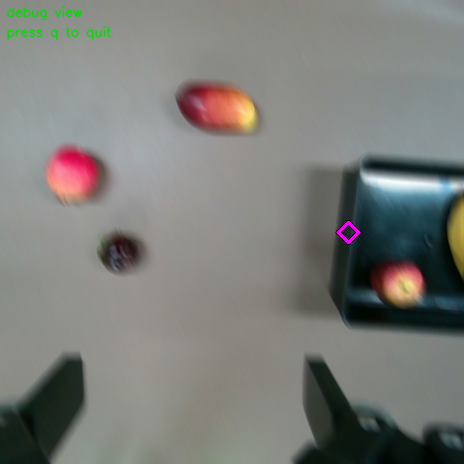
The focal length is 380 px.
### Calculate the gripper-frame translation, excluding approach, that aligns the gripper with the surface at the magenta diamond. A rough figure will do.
Needs 8in right and 1in up to point at the surface at the magenta diamond.

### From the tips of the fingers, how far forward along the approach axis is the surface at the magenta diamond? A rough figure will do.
16in in the pointing direction.

